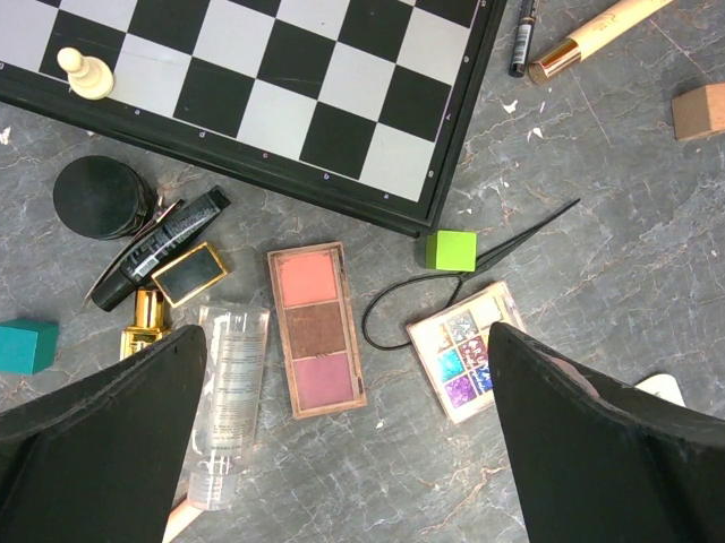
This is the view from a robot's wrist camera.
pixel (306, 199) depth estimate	30 cm
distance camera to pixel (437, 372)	32 cm
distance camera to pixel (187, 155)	26 cm
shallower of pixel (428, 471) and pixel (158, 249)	pixel (158, 249)
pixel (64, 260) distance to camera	29 cm
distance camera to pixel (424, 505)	33 cm
